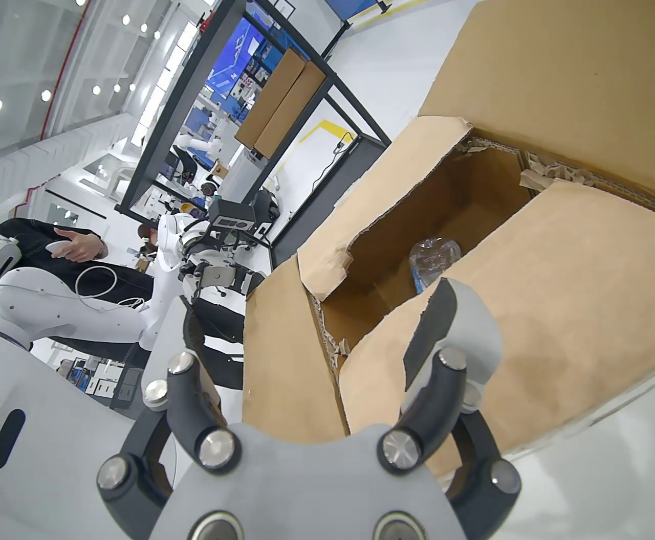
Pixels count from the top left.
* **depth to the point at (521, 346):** 132 millimeters
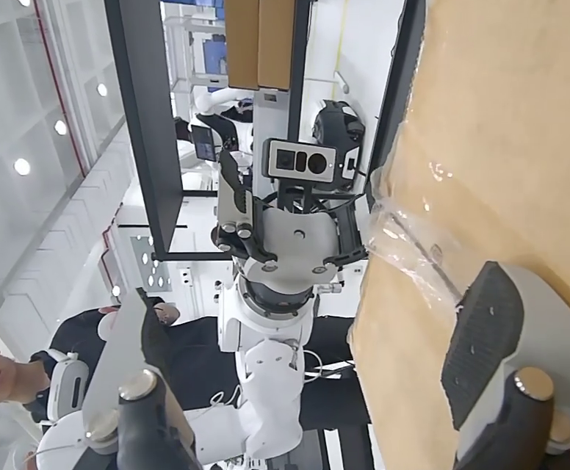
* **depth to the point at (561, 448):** 63 millimeters
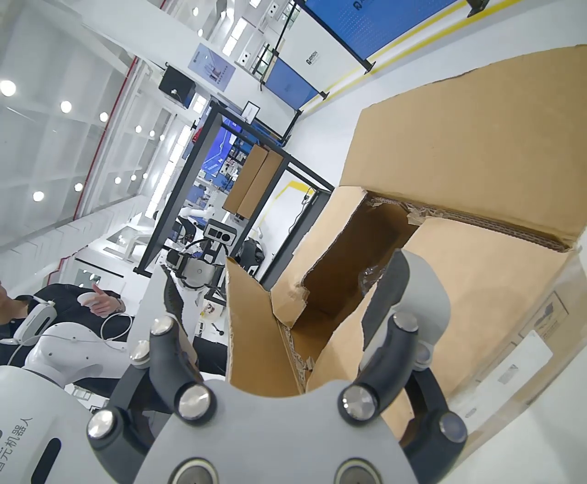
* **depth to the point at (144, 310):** 89 millimeters
